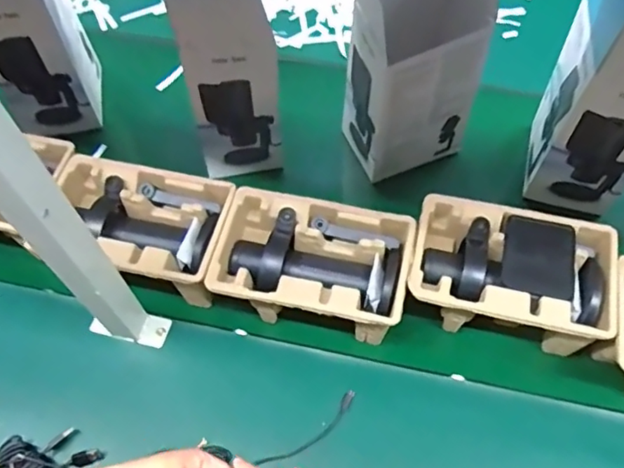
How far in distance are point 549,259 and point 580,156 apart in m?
0.164

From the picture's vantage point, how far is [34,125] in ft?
2.758

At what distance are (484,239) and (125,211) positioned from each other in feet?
1.479

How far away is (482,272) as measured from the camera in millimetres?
632

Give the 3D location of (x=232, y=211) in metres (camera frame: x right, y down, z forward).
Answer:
(-0.098, -0.027, 0.673)

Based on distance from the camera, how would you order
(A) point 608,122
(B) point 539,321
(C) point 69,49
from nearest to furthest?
(B) point 539,321 < (A) point 608,122 < (C) point 69,49

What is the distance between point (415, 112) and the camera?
71.8 centimetres

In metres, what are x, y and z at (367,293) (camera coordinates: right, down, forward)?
(0.065, 0.071, 0.627)

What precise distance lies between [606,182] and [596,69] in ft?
0.586

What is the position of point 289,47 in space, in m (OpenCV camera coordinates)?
(-0.039, -0.316, 0.950)

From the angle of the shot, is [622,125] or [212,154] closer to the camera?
[622,125]

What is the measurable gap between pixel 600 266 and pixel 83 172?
0.641m

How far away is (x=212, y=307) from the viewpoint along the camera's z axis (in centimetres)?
71.9

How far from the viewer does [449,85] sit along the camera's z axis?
0.710m

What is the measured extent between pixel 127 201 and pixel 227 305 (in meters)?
0.184

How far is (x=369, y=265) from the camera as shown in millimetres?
652

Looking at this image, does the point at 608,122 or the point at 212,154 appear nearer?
the point at 608,122

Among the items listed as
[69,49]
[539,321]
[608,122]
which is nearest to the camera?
[539,321]

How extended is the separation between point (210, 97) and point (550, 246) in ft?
1.489

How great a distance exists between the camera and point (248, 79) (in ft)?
2.260

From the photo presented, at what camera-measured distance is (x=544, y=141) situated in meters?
0.750

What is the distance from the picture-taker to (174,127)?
4.291 feet
